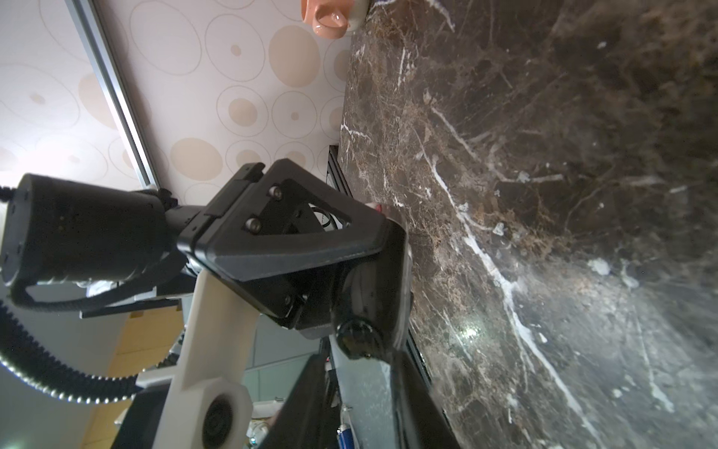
As seen in the photo, which lies farther from the camera: the surface at [208, 264] or the surface at [279, 52]?
surface at [279, 52]
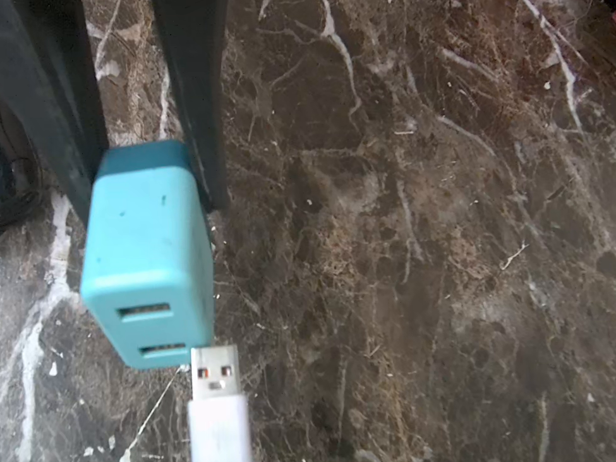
As seen in the photo, which lies farther from the camera: the surface at [409, 393] or the surface at [63, 81]?
surface at [409, 393]
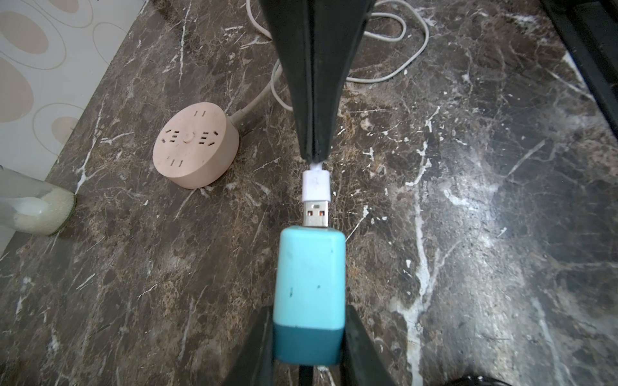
As seen in the photo, which lies farther from the camera: the surface at [368, 363] or the surface at [515, 188]?
surface at [515, 188]
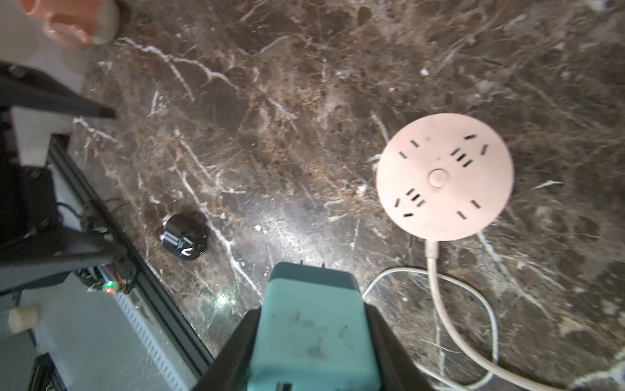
As seen in the photo, which lies farther from the camera: the surface at [62, 304] or the surface at [566, 327]?
surface at [62, 304]
